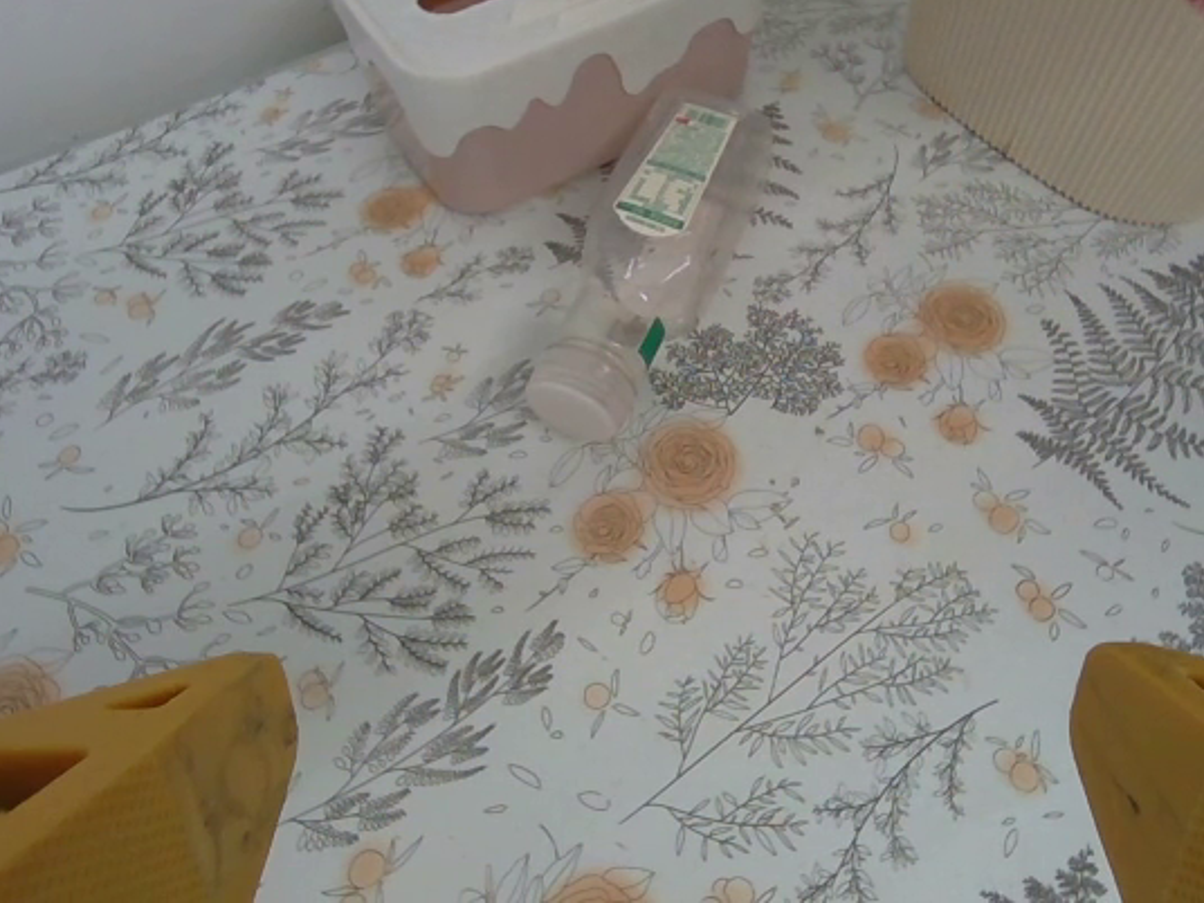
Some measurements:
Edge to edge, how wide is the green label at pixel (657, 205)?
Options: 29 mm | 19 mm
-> 29 mm
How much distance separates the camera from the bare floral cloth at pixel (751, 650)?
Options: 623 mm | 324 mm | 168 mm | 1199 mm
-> 324 mm
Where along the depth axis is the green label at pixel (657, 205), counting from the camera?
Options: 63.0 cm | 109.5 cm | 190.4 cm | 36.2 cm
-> 36.2 cm
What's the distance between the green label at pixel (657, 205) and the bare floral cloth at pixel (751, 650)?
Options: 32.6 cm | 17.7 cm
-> 17.7 cm
